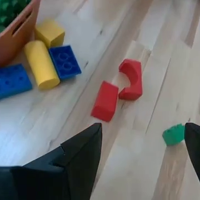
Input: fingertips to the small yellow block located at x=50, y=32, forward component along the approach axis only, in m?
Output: I'd say 0.174 m.
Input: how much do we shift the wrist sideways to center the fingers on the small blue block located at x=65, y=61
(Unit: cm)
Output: From here, 9.8 cm left.
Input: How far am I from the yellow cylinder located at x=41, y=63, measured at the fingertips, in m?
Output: roughly 0.187 m
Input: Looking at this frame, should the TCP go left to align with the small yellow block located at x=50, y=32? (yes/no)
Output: Yes.
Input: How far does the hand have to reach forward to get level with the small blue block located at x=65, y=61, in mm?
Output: Roughly 165 mm ahead of the tips.
